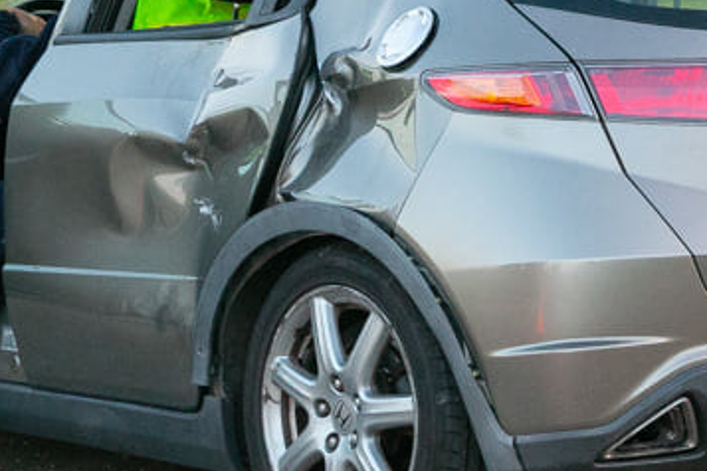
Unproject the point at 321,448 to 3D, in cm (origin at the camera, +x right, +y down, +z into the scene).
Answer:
(-7, 45, 485)

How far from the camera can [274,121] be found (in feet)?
16.0

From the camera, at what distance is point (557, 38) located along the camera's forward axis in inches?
175

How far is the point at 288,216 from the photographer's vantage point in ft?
15.6

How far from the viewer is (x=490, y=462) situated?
447 cm

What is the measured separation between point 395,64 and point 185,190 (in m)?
0.71

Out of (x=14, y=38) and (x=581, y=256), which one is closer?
(x=581, y=256)

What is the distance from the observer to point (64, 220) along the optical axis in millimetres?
5379

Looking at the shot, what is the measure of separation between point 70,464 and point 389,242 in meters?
1.91

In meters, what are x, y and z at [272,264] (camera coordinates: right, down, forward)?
(-0.18, 0.06, 4.96)

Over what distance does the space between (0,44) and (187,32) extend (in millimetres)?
628

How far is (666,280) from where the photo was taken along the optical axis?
429cm

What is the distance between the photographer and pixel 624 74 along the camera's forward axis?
4.37 m

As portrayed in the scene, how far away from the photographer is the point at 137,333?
5.23 metres

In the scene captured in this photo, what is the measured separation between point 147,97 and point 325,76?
1.92 feet

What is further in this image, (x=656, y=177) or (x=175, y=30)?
(x=175, y=30)

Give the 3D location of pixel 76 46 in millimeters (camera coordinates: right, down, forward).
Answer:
(-665, -453, 5423)

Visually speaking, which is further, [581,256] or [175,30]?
[175,30]

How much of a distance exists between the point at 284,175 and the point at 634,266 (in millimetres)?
894

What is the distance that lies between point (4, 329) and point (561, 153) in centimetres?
184

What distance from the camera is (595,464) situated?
4.41 metres
